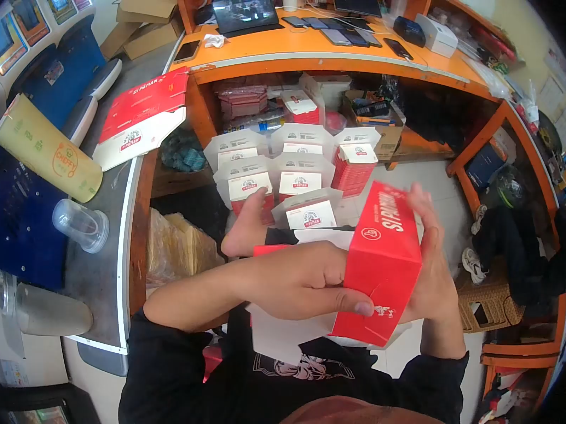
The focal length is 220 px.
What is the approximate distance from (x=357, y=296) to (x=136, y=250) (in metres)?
0.405

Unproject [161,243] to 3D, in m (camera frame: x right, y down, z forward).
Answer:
(-0.292, 0.078, 0.464)

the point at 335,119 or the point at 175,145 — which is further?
the point at 335,119

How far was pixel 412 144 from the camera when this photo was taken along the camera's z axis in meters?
1.242

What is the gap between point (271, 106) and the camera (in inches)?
50.64

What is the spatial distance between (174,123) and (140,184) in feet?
0.519

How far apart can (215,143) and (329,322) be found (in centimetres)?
86.6

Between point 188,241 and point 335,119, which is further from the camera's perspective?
point 335,119

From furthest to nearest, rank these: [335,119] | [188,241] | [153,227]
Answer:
[335,119] > [188,241] > [153,227]

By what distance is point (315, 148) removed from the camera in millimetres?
937

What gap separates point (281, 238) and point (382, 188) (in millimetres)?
349

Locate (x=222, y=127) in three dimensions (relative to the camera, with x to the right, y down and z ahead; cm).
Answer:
(-37.9, -54.2, 127.8)

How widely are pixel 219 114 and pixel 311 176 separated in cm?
73.2

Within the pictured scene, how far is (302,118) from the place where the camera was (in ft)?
2.820

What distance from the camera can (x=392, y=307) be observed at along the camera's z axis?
0.157 metres

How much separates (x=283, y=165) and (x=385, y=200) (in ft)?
2.354

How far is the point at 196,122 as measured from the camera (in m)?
0.747

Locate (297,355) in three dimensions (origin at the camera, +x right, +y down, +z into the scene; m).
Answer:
(0.017, 0.138, 0.177)

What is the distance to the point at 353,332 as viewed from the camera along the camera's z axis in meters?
0.187

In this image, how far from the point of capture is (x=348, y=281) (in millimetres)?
174

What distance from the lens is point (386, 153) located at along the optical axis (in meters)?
1.106

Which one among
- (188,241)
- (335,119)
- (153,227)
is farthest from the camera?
(335,119)

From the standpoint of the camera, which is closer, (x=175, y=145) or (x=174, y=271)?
(x=174, y=271)
